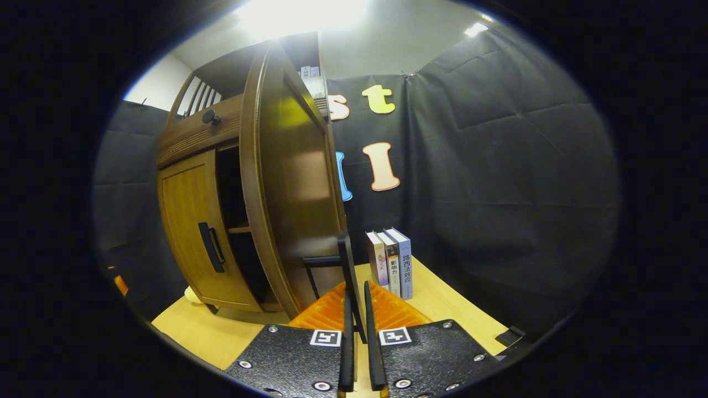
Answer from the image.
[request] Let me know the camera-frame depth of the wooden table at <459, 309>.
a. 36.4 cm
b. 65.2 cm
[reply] a. 36.4 cm
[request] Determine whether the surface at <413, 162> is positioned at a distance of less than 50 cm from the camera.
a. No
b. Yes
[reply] a. No
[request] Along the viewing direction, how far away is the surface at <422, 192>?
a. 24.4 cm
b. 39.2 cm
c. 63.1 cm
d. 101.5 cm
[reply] d. 101.5 cm
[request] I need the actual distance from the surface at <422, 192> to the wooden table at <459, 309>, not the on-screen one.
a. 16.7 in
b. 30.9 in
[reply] b. 30.9 in
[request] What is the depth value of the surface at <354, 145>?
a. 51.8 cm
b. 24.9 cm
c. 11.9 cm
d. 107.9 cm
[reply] d. 107.9 cm
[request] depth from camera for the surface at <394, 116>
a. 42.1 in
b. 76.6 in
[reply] a. 42.1 in
